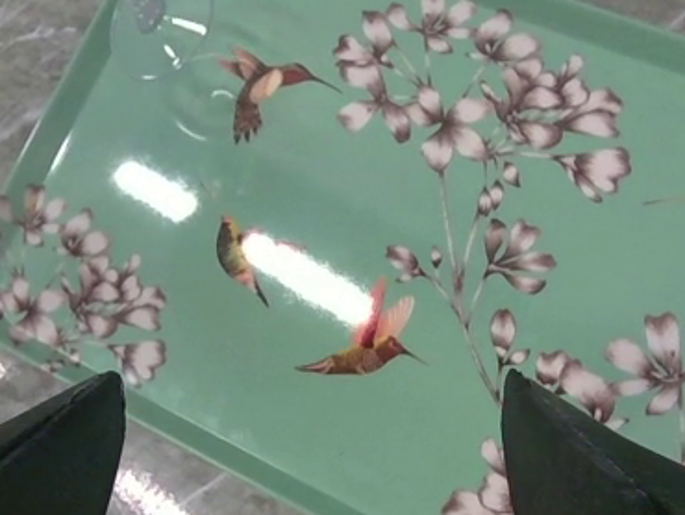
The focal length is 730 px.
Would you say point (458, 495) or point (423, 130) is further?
point (423, 130)

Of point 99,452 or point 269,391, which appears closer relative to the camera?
point 99,452

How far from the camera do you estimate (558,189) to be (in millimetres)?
393

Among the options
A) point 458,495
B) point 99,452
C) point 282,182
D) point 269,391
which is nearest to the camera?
point 99,452

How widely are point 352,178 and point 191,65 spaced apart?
126 millimetres

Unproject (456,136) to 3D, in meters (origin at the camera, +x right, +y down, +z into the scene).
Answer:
(0.063, -0.067, 0.409)

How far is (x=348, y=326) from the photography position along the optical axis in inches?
15.54

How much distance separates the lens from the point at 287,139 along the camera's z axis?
426mm

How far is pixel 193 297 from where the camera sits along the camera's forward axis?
0.414 meters

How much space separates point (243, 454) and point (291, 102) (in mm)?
203

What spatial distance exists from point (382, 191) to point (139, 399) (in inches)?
7.05

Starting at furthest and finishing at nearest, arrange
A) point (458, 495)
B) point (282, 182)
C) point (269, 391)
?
1. point (282, 182)
2. point (269, 391)
3. point (458, 495)

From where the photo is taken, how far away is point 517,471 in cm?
13.2

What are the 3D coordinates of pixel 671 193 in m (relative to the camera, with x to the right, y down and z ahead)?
(0.171, -0.033, 0.383)

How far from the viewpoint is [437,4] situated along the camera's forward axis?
431mm

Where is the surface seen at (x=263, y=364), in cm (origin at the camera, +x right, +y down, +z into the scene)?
(-4.3, 5.9, 39.8)

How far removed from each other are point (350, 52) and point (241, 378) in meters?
0.198

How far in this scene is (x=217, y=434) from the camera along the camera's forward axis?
0.394m

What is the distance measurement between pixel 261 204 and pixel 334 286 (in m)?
0.065

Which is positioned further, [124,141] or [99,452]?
[124,141]

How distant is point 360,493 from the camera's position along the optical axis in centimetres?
37.4

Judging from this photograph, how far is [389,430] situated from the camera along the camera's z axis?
37.9 cm

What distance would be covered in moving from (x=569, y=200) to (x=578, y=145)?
3.2 cm
